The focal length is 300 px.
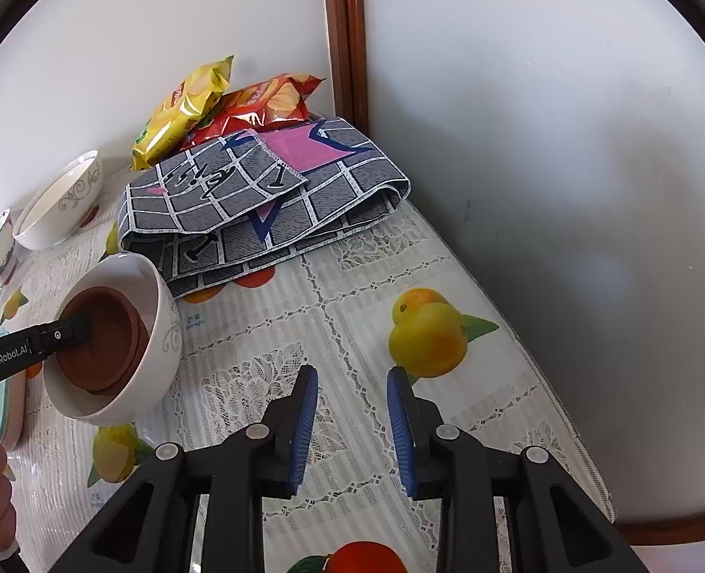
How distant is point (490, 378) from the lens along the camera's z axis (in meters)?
0.171

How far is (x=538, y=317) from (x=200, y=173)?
0.411 metres

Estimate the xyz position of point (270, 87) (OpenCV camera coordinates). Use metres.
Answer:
(-0.107, -0.263, 0.323)

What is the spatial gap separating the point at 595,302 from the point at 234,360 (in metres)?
0.325

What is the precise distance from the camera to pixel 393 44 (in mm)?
341

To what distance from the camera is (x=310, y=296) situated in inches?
8.42

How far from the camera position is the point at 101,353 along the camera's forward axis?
149mm

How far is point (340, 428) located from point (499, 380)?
0.104 metres

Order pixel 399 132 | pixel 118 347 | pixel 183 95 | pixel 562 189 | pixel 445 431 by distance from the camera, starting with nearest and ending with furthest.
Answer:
pixel 445 431, pixel 118 347, pixel 562 189, pixel 183 95, pixel 399 132

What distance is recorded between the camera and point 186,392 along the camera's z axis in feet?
0.569

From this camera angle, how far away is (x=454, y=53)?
260 millimetres

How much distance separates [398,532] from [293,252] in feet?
0.674

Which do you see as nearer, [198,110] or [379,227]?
[379,227]

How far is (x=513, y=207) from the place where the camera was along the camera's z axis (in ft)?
0.982

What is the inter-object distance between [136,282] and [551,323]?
1.346ft

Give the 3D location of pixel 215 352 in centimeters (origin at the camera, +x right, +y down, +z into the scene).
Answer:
(-9.5, 4.5, 19.0)

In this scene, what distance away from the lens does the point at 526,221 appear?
28.9cm

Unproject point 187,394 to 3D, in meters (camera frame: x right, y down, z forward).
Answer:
(-0.112, 0.072, 0.172)

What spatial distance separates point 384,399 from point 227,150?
27.2 centimetres

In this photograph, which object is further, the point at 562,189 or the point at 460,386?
the point at 562,189

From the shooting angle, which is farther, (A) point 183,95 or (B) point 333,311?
(A) point 183,95

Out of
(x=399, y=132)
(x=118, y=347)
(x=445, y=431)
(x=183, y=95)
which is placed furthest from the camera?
(x=399, y=132)

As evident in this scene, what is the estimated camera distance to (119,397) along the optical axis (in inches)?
4.40
